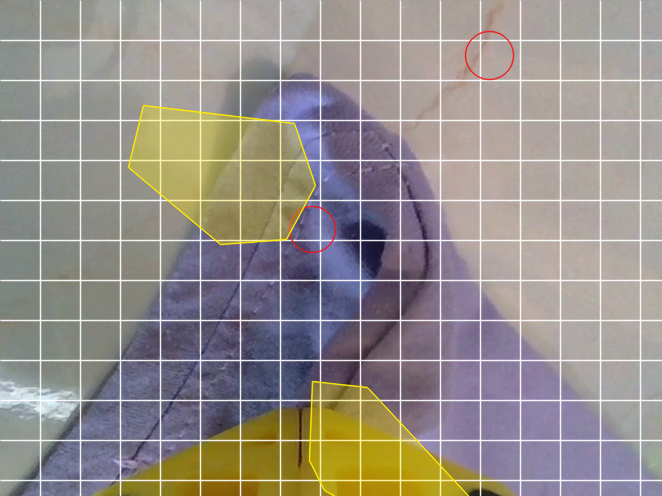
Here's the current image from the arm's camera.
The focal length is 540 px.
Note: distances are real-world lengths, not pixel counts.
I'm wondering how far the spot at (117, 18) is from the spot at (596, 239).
~134 millimeters
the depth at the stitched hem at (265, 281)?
~95 millimeters
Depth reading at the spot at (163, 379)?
~94 millimeters
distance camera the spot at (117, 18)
~68 millimeters
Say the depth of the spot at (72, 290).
~80 millimeters
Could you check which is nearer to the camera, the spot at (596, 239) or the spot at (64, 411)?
the spot at (64, 411)
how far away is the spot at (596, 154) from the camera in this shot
~135 millimeters
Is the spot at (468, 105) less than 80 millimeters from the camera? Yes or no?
no
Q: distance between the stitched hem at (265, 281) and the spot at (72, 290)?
~32 millimeters
